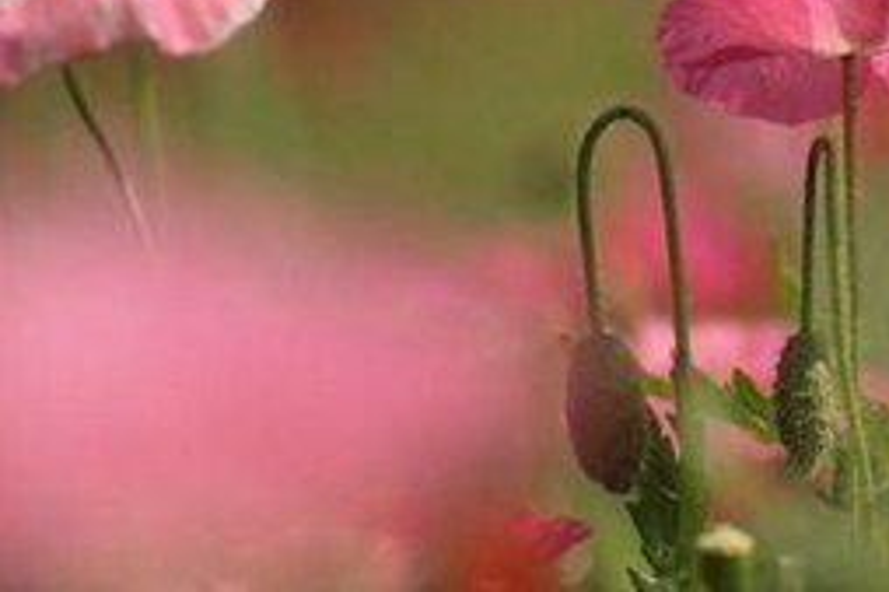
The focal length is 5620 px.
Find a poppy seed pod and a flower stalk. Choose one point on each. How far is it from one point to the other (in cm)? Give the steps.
Poppy seed pod: pixel (607, 411), depth ≈ 70.3 cm
Flower stalk: pixel (110, 159), depth ≈ 74.9 cm
Gap in the image plane ≈ 7.4 cm
Depth gap = 74.9 − 70.3 = 4.6 cm
Total distance = √(gap in the image plane² + depth gap²) = √(7.4² + 4.6²) = 8.7 cm
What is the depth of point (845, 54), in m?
0.747
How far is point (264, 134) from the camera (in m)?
1.441
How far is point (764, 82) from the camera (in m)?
0.755
